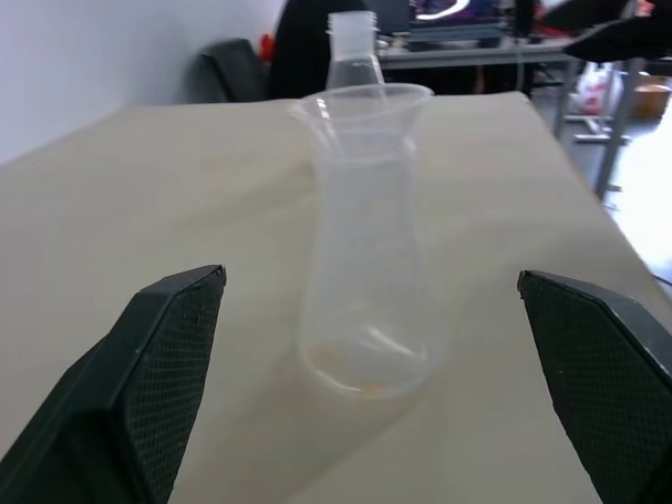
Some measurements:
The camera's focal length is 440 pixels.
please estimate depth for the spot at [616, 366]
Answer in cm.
6.7 cm.
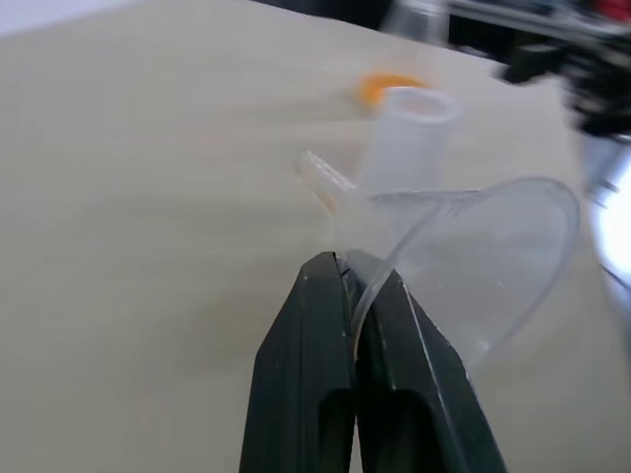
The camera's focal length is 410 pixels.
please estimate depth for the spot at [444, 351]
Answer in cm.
6.5 cm.
